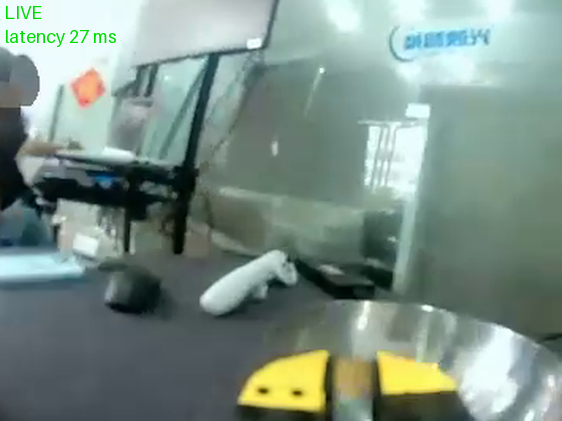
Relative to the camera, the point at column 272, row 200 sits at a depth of 0.962 metres.
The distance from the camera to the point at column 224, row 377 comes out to 0.281 metres.
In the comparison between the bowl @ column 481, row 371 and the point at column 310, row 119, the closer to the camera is the bowl @ column 481, row 371.
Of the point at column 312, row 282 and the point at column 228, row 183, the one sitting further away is the point at column 228, row 183.
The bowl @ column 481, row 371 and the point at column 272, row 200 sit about 0.794 metres from each other.
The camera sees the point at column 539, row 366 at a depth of 0.166 metres.
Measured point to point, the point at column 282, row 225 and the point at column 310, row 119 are 0.300 metres apart.
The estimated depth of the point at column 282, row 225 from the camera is 0.927 metres.
